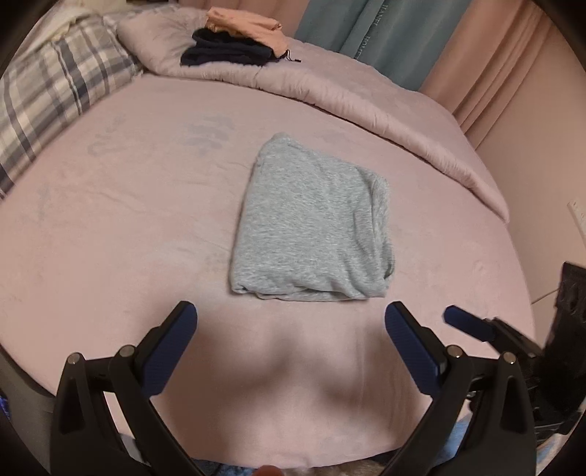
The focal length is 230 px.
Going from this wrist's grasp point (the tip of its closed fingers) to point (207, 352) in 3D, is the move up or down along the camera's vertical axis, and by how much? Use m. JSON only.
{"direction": "down", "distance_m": 0.069}

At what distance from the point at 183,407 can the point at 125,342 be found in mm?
83

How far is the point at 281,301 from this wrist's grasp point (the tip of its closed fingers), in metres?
0.105

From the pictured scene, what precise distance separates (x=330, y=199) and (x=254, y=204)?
0.366 feet

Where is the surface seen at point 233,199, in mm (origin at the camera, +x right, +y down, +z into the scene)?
(-80, -53, 284)

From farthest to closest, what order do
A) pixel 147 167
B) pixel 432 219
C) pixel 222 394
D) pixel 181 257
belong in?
1. pixel 432 219
2. pixel 147 167
3. pixel 181 257
4. pixel 222 394

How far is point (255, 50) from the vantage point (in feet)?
1.401

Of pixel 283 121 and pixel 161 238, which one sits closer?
pixel 161 238

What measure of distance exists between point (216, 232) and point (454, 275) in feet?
1.382

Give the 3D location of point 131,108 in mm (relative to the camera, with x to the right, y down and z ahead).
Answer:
(-352, -285, 332)

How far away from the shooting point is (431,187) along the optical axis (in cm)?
51.9

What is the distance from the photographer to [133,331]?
167 mm

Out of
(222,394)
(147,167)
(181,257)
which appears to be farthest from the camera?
(147,167)

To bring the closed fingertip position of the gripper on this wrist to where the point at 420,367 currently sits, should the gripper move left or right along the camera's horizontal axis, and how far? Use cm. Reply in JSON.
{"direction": "right", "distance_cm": 5.1}

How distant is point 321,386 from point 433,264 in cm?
28.8

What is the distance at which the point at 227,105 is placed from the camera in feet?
1.387

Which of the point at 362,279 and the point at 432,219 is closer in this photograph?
the point at 362,279

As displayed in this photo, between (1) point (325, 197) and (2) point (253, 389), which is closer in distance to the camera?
(2) point (253, 389)

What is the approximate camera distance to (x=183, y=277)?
0.211 meters

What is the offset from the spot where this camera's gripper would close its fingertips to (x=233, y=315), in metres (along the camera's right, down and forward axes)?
(-0.060, 0.038, 0.077)

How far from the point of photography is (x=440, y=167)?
0.602 meters

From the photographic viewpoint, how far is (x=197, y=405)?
152 millimetres

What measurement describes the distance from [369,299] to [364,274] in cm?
3.2

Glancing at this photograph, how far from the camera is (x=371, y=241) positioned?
304 mm

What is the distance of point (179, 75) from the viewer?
43.7cm

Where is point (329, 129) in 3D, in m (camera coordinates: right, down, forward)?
(0.080, -0.262, 0.488)
